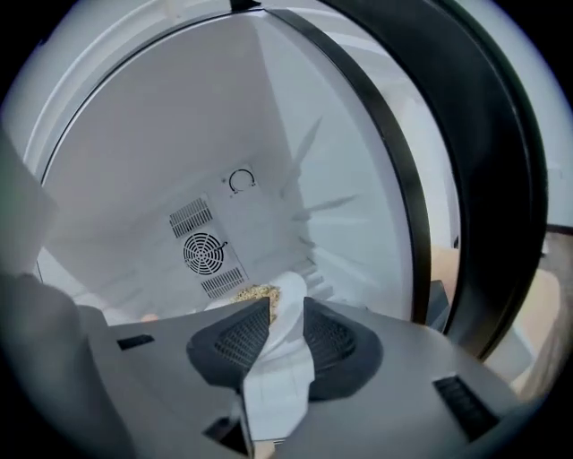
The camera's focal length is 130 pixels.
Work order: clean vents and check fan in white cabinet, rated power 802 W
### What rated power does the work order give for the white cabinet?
The work order gives a rated power of 802 W.

### Camera-to-fan grille at (203, 254) range?
approx. 22.7 centimeters

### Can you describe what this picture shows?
A grey gripper with black finger pads holds a pale item in front of an open, white-walled compartment that has a round grille and slotted vents at the back.

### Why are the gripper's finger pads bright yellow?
The finger pads aren't yellow; they are black.

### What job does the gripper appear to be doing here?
moving an item at an open compartment

